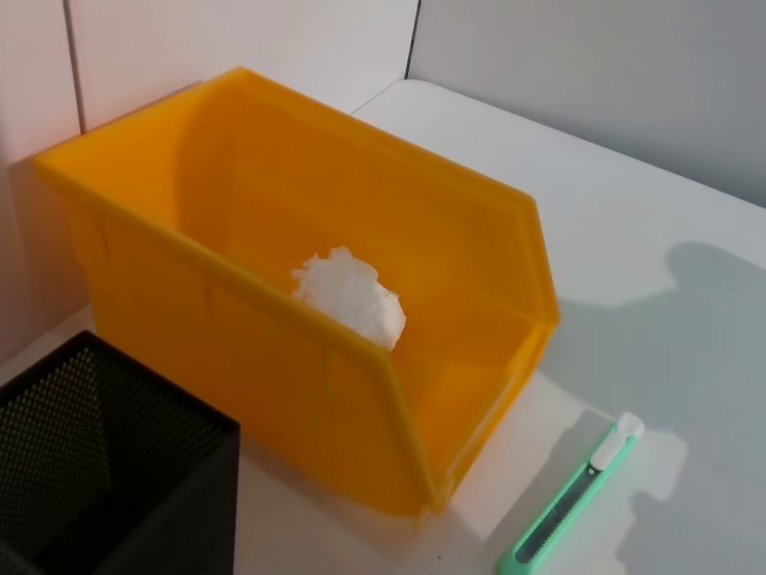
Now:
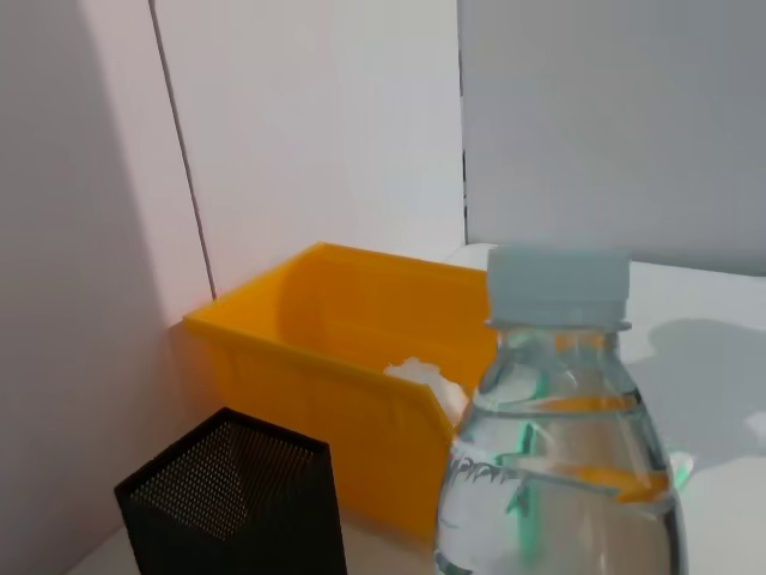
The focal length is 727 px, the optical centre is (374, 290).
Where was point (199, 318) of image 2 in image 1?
[59, 167]
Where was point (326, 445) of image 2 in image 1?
[238, 423]
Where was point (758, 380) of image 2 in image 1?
[710, 323]
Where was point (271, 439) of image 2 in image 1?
[155, 390]
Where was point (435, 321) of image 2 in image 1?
[381, 211]
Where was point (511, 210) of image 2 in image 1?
[469, 49]
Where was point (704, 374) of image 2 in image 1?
[655, 306]
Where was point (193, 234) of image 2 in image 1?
[59, 31]
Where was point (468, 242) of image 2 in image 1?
[408, 76]
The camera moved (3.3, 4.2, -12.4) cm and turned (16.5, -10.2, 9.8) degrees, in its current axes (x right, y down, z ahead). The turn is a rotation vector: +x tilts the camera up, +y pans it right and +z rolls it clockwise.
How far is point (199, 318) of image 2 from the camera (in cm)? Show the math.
Same point in image 1: (59, 167)
Lens distortion: small
Corrected for the turn = (59, 167) rotated by (-16.5, 10.2, -9.8) degrees = (205, 420)
Disparity in y = 420 − 318 = 102 px
Pixels from centre = 420 − 290 = 130 px
Depth = (focal length × move down − pixels from centre × move ahead) ÷ disparity = (727 × 4.2 − 130 × (-12.4)) ÷ 102 = (3053.4 − (-1612)) ÷ 102 = 4665.4 ÷ 102 = 45.7 cm
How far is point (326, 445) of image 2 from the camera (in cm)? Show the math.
Same point in image 1: (238, 423)
Lens distortion: small
Corrected for the turn = (238, 423) rotated by (-16.5, 10.2, -9.8) degrees = (408, 666)
Disparity in y = 666 − 445 = 221 px
Pixels from centre = 666 − 290 = 376 px
Depth = (focal length × move down − pixels from centre × move ahead) ÷ disparity = (727 × 4.2 − 376 × (-12.4)) ÷ 221 = (3053.4 − (-4662.4)) ÷ 221 = 7715.8 ÷ 221 = 34.9 cm
